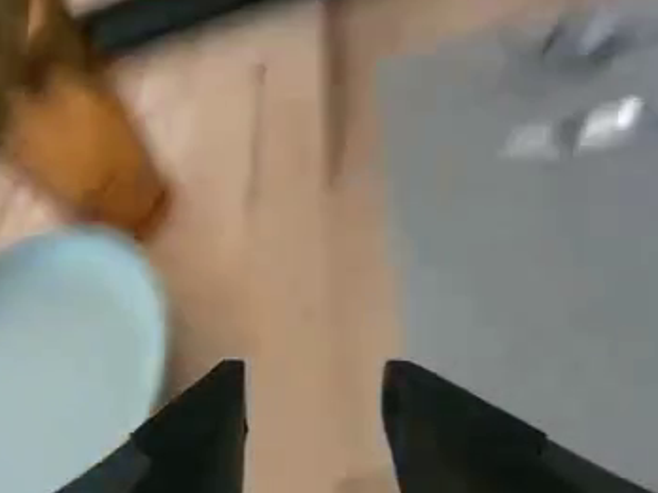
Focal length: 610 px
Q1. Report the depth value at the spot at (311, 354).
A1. 10.6 in

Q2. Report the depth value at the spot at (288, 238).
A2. 12.3 in

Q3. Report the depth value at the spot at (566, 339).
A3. 9.5 in

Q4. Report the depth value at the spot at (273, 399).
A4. 10.2 in

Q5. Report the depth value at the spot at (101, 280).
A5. 12.3 in

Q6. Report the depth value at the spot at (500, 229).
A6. 11.0 in

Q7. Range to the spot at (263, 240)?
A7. 12.4 in

